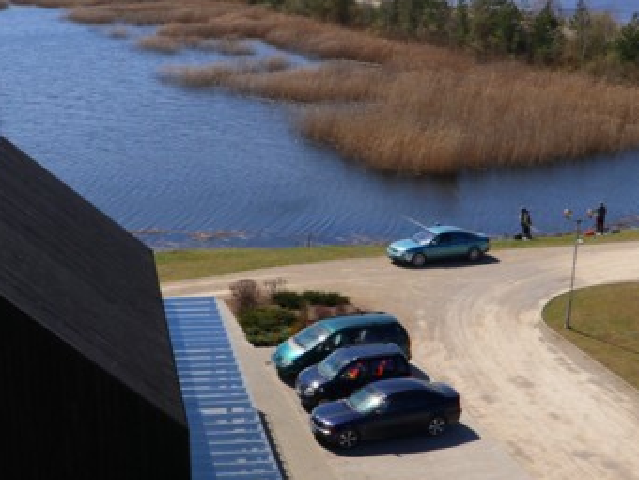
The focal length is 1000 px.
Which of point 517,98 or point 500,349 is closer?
point 500,349

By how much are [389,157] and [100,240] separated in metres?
35.9

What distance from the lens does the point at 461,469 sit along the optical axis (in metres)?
23.8

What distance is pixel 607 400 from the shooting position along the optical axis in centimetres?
2758

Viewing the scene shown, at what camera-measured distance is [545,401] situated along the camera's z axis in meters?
27.6

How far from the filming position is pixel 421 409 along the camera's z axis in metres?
25.1

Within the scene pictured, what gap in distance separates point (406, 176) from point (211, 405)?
38.4 meters

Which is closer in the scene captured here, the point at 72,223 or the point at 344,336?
the point at 72,223

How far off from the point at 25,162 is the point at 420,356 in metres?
12.9

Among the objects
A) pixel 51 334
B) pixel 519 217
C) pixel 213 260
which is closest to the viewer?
pixel 51 334

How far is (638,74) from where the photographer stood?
76.4 m

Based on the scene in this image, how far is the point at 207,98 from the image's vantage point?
78574mm

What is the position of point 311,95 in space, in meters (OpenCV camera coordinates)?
(-0.64, -10.85, 75.21)

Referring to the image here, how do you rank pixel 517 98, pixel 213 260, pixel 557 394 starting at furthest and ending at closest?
pixel 517 98, pixel 213 260, pixel 557 394

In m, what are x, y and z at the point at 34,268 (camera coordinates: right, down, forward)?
(-5.33, 0.53, 18.66)

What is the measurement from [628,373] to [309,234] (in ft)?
71.7

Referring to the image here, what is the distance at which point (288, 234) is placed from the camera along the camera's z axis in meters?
48.3

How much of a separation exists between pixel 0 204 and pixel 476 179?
40378 millimetres

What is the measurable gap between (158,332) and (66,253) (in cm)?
255

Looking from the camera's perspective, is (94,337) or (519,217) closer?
(94,337)

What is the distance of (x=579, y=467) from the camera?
78.6ft

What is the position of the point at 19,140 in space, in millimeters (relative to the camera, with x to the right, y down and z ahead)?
(-19426, -6451, 64723)

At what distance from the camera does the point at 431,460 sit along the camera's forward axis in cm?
2432
